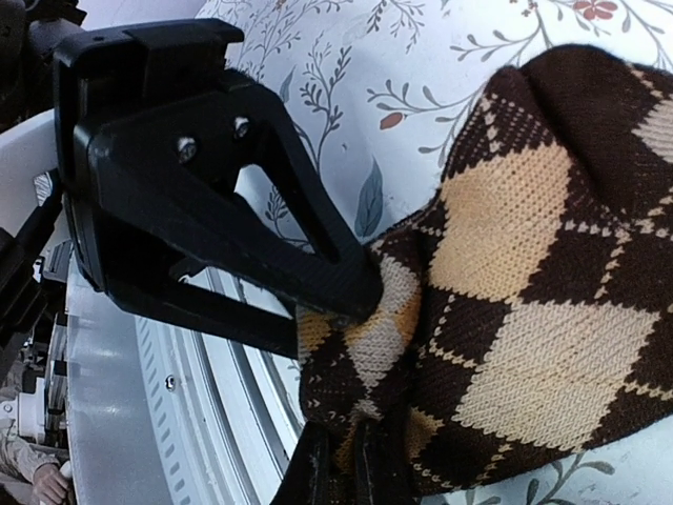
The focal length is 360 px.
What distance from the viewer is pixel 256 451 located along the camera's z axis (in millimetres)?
133

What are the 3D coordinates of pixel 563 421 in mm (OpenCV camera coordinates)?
(49, 37, 61)

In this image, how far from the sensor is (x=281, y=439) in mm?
126

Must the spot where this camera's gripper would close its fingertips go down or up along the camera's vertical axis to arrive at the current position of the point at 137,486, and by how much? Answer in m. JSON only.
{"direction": "down", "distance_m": 0.129}

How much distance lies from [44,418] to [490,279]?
898mm

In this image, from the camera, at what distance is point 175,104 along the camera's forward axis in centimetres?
8.2

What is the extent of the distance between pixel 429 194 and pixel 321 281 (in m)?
0.050

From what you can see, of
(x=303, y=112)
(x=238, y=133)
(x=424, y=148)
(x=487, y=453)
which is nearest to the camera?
(x=487, y=453)

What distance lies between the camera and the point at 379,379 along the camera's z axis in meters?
0.084

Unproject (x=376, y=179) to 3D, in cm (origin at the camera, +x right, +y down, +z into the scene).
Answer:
(1.4, -2.6, 12.9)

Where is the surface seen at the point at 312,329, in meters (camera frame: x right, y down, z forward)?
(-0.007, 0.021, 0.094)

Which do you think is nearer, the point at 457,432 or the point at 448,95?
the point at 457,432

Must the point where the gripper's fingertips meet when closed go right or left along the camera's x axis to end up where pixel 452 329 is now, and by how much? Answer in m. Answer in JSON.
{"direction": "right", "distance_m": 0.026}

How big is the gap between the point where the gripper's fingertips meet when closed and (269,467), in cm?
5.6

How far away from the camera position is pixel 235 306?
0.346ft

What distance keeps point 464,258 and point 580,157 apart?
44 mm

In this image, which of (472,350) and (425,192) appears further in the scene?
(425,192)

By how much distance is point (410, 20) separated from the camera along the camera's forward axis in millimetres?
139

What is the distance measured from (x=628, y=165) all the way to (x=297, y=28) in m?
0.213

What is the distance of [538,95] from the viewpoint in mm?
88

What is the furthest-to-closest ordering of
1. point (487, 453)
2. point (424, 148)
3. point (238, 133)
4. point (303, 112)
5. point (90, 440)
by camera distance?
point (90, 440) > point (303, 112) > point (424, 148) > point (238, 133) > point (487, 453)

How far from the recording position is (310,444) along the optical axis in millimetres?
77

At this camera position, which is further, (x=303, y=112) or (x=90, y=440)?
(x=90, y=440)

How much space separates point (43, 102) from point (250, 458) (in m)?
0.166

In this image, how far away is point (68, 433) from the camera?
0.430 m

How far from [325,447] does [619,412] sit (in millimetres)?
68

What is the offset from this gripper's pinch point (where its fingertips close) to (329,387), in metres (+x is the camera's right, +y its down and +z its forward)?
(-0.003, -0.019, -0.010)
